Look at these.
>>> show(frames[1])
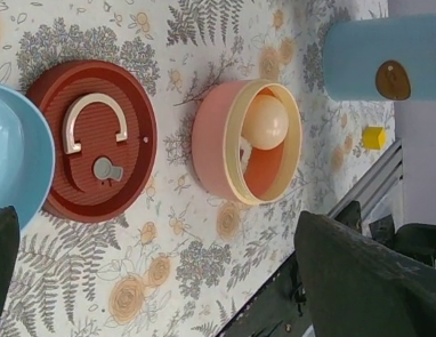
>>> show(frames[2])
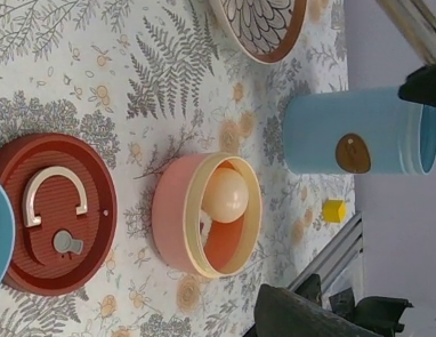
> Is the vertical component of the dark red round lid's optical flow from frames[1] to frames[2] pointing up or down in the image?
Down.
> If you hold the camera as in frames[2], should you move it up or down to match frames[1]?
Down.
